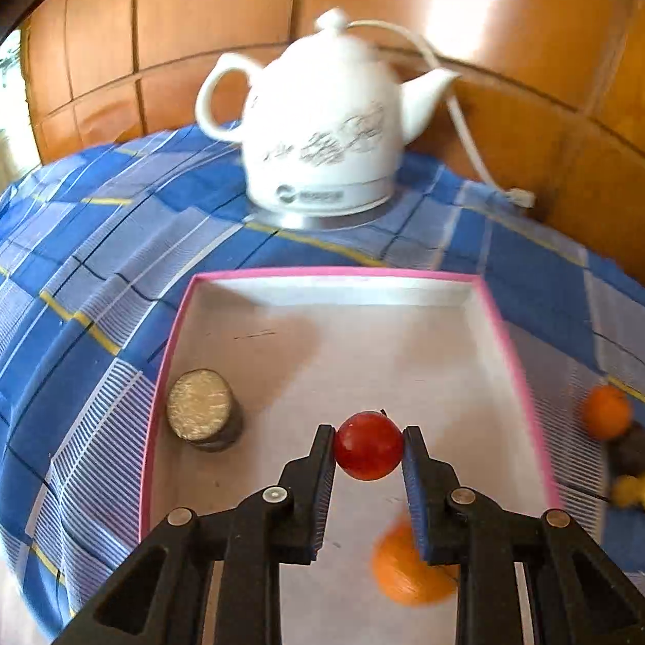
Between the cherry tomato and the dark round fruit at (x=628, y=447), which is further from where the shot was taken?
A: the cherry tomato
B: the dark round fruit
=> B
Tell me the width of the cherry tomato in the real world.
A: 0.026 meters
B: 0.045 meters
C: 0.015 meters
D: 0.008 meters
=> A
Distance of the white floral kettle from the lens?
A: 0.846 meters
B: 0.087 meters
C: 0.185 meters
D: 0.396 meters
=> C
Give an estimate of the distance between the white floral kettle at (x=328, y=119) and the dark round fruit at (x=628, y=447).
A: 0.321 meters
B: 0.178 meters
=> A
